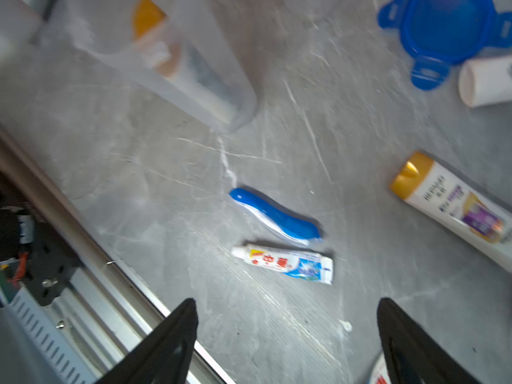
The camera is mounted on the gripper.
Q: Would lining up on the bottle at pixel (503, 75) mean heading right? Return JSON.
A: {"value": true}
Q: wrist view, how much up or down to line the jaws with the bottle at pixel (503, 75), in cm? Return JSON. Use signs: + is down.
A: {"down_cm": -8.5}
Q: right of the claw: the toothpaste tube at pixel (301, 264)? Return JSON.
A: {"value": true}
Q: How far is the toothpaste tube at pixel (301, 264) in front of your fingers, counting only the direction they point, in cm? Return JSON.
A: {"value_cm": 10.0}
